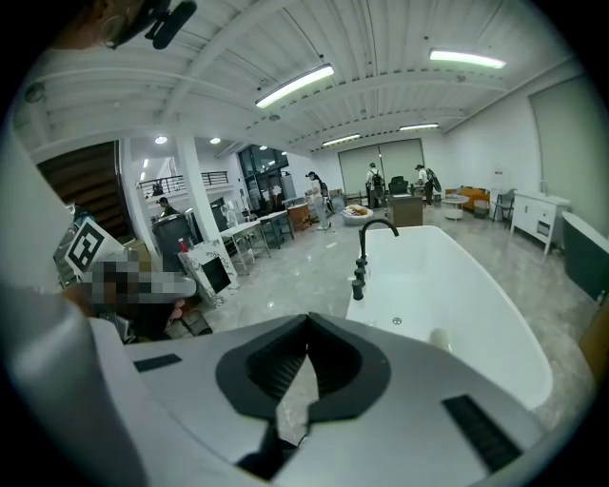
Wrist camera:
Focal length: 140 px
**Question:** Depth comparison between the spot at pixel (x=279, y=123) and the spot at pixel (x=338, y=192): which is farther?
A. the spot at pixel (x=338, y=192) B. the spot at pixel (x=279, y=123)
**Answer:** A

**Question:** Is the spot at pixel (x=343, y=195) nearer the camera than the spot at pixel (x=433, y=278) is?
A. No B. Yes
**Answer:** A

**Question:** How far does the camera sit from the spot at pixel (x=419, y=256)?
A. 1.2 m B. 2.2 m
**Answer:** A

**Question:** Are the camera and the spot at pixel (x=369, y=123) separated by more than 7 m?
A. No B. Yes
**Answer:** A

**Question:** The spot at pixel (x=247, y=126) — depth?
A. 2.6 m B. 3.8 m
**Answer:** A

